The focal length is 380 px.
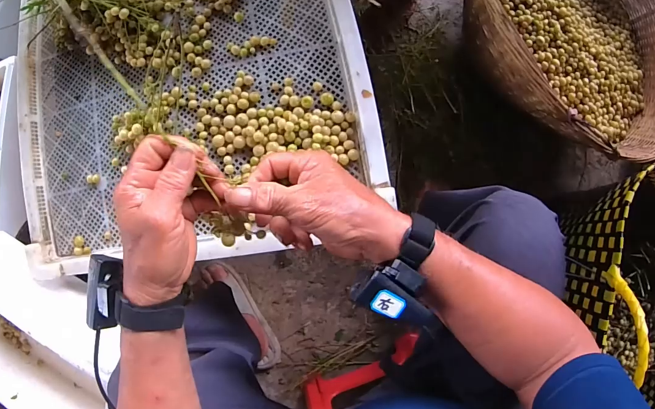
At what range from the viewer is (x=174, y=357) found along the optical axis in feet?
0.98

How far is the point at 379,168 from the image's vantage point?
503 mm

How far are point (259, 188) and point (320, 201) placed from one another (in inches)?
2.00

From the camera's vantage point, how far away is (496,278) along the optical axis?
30.4cm

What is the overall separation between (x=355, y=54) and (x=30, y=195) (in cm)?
56.8

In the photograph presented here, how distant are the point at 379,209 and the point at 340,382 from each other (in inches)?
24.83

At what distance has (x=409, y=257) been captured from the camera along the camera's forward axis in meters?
0.30

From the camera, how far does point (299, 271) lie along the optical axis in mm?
853

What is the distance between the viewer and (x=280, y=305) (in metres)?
0.85

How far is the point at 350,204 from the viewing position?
0.30m

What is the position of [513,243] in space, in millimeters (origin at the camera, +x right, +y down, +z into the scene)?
(192, 38, 350)

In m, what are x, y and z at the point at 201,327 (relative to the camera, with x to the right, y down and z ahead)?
(-0.205, 0.207, 0.579)

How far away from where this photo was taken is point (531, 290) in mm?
303

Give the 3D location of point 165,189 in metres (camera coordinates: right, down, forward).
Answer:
(-0.122, -0.012, 0.266)

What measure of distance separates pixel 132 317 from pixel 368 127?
14.65 inches

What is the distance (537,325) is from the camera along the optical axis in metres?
0.29

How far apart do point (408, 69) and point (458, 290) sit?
0.54m
